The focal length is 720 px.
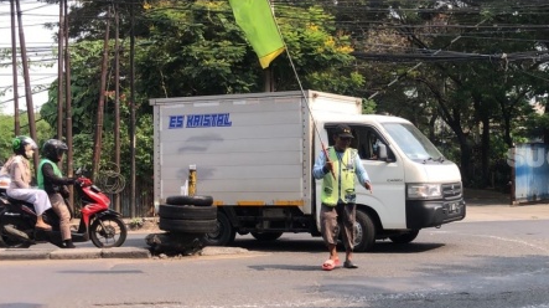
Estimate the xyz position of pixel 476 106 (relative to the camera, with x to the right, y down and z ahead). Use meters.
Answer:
(9.20, -2.17, 32.49)

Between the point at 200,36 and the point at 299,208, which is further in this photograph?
the point at 200,36

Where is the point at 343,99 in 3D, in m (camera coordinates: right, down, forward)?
(1.19, -0.92, 12.30)

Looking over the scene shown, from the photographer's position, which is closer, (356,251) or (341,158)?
(341,158)

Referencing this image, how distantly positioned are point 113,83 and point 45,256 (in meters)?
13.9

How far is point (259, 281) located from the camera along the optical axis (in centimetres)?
836

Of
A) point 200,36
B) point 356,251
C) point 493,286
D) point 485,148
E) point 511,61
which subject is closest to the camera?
point 493,286

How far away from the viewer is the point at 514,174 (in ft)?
84.8

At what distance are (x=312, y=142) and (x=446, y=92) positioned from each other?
23994 millimetres

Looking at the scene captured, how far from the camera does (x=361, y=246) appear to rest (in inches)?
437

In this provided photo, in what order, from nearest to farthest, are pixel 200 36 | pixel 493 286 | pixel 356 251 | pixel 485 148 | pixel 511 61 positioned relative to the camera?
pixel 493 286 → pixel 356 251 → pixel 200 36 → pixel 511 61 → pixel 485 148

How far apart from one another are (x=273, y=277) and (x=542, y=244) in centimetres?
576

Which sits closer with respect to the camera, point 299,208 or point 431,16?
point 299,208

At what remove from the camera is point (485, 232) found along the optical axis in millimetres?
14560

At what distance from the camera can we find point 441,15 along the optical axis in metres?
29.0

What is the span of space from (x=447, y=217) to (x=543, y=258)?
1.52 meters

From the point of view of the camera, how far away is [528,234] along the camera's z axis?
46.3ft

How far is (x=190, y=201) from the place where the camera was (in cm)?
1027

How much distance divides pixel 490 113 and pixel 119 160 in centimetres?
1917

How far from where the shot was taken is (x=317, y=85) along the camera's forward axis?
21.4 meters

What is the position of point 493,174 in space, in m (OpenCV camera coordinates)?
(11.11, 1.04, 36.10)

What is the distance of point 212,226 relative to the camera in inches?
408

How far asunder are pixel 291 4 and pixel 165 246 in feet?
54.0
